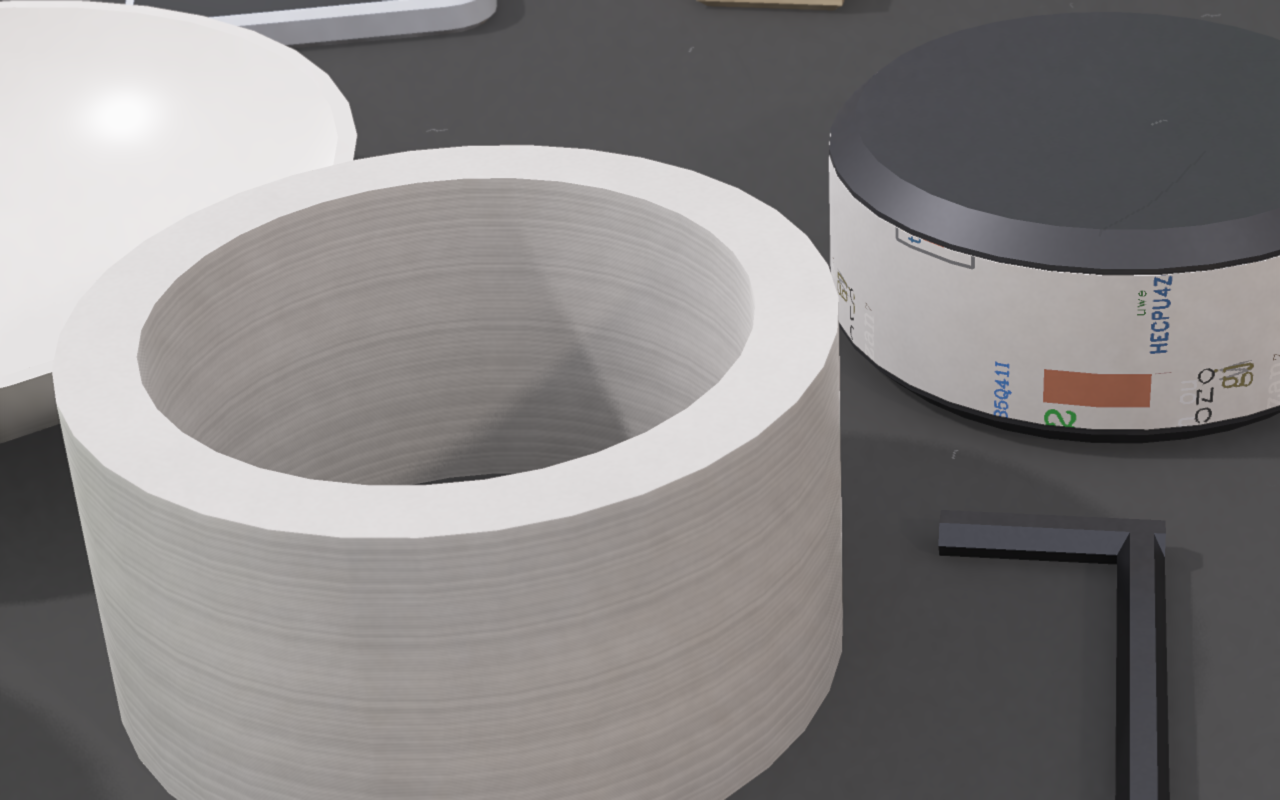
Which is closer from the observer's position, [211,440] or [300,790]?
[300,790]

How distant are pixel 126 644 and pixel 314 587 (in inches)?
1.55

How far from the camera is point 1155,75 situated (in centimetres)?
38.8

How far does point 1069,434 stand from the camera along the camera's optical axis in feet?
1.183

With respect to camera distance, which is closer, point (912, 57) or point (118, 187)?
point (912, 57)

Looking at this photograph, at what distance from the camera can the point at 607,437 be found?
0.357 meters

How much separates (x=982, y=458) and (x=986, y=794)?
74mm

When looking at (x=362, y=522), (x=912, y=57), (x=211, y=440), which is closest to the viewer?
(x=362, y=522)

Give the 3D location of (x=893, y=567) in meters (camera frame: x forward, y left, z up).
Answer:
(0.340, -0.034, -0.023)

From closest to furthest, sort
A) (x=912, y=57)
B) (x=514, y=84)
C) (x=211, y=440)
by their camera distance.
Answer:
(x=211, y=440), (x=912, y=57), (x=514, y=84)

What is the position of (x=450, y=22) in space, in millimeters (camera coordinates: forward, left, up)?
(504, 38, 76)

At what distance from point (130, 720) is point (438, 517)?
6.5 cm

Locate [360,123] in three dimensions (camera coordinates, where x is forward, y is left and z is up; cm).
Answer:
(47.2, 5.3, 5.2)

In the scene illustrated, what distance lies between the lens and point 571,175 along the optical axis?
0.339 metres

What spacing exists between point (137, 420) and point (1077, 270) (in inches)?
5.21

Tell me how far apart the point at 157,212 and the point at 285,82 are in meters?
0.032

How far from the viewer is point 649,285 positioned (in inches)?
13.35

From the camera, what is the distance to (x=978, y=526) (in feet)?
1.109

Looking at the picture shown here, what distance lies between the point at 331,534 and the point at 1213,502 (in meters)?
0.139

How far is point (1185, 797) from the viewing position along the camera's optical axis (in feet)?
0.974

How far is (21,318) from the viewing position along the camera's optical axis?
1.329 ft

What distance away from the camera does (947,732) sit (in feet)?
1.015
